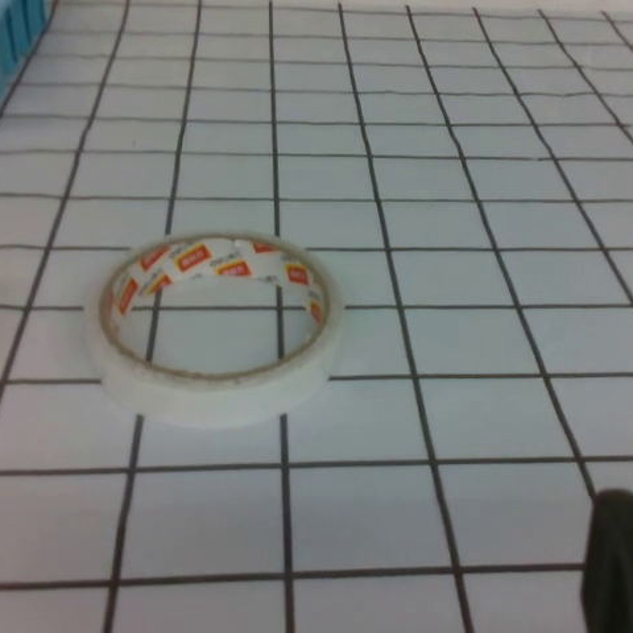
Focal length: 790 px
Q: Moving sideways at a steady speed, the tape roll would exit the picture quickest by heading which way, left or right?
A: Left.
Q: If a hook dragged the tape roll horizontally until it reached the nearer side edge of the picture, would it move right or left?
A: Left.
